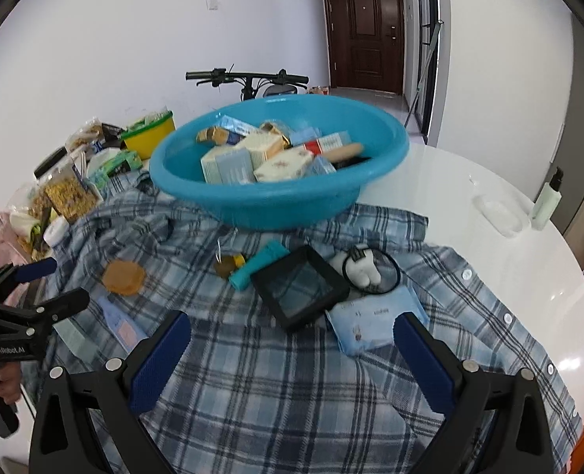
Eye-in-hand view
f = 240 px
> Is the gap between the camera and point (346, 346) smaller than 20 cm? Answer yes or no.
Yes
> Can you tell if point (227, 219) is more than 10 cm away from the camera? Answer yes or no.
Yes
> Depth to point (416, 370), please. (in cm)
7.5
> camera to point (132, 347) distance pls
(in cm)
19.1
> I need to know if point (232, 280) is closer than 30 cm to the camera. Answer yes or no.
Yes
